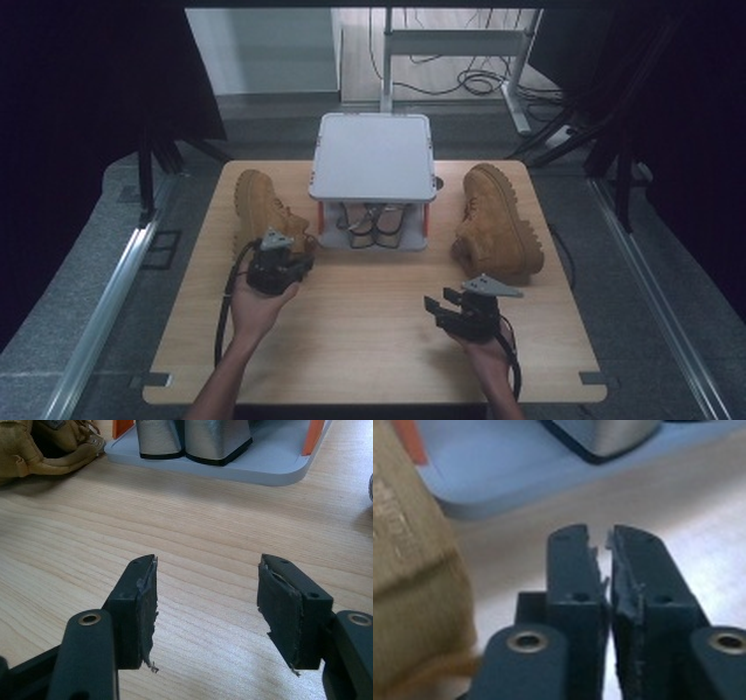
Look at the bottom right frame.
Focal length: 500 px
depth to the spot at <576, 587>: 8.8 centimeters.
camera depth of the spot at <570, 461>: 23.9 centimeters.
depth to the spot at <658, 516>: 23.9 centimeters.
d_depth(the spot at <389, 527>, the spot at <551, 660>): 5.1 centimeters.
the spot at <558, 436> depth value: 24.5 centimeters.
